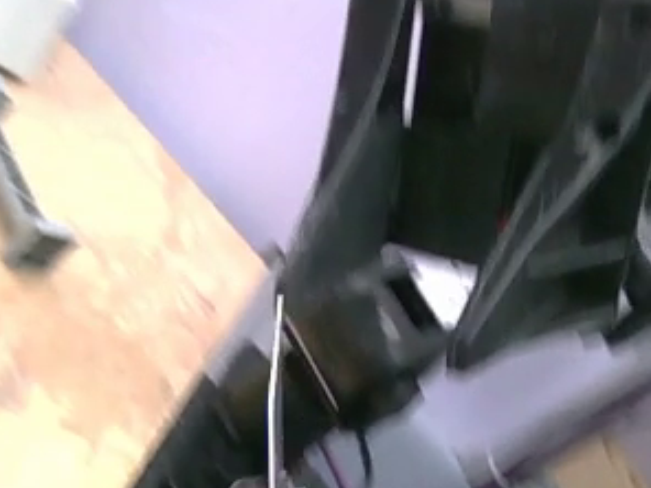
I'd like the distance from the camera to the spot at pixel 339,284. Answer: Roughly 0.281 m
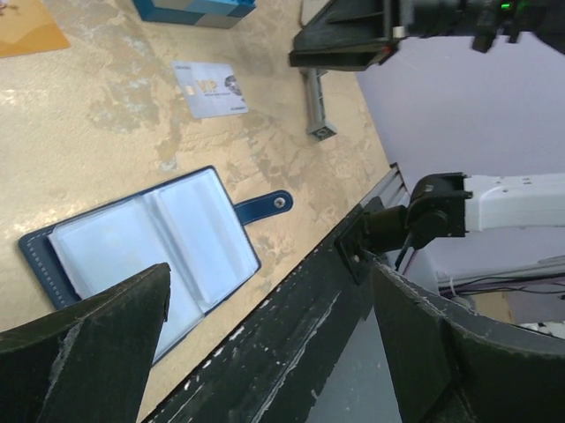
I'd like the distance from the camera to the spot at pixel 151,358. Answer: Roughly 0.125 m
